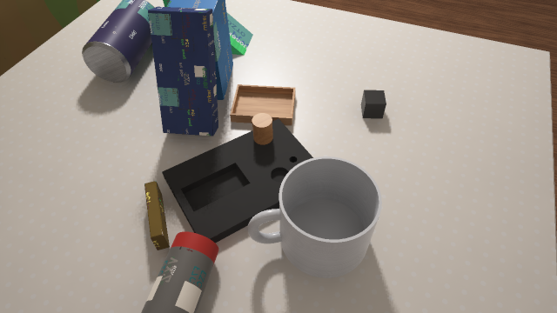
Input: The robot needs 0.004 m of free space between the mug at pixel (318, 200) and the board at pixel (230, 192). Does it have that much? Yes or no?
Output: Yes
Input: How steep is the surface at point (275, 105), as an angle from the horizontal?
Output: Approx. 0 deg
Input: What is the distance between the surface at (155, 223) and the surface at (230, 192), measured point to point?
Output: Approx. 0.087 m
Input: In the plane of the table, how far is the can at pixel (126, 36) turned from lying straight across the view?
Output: Approx. 79 deg
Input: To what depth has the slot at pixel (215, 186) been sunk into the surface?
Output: Approx. 0.010 m
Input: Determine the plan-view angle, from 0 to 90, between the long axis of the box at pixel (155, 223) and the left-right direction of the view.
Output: Approx. 73 deg
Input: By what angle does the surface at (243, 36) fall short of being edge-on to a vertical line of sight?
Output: Approx. 49 deg
